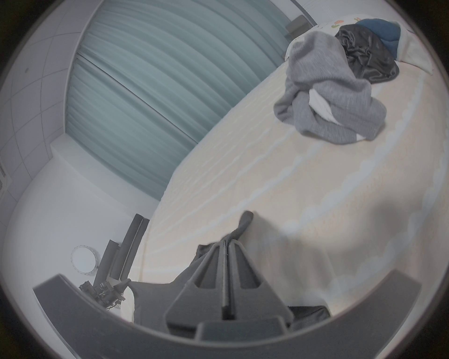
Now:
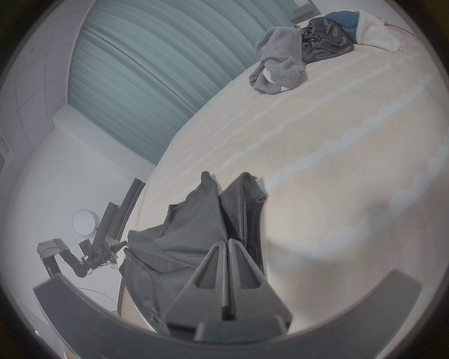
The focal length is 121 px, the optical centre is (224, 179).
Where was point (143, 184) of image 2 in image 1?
[145, 219]
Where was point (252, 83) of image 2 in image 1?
[281, 116]
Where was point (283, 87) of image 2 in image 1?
[358, 136]
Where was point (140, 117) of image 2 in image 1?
[139, 151]
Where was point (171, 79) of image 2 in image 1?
[168, 111]
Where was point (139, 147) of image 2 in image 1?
[140, 180]
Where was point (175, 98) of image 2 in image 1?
[174, 130]
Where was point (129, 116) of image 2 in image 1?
[128, 149]
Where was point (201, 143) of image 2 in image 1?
[215, 211]
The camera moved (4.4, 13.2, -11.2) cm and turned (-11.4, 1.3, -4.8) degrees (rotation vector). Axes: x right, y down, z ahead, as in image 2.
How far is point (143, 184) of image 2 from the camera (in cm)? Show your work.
In image 1: (145, 219)
Lens distortion: too large to triangulate
Depth: about 208.5 cm
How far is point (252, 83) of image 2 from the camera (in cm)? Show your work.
In image 1: (281, 116)
Lens distortion: too large to triangulate
Depth: about 31.8 cm
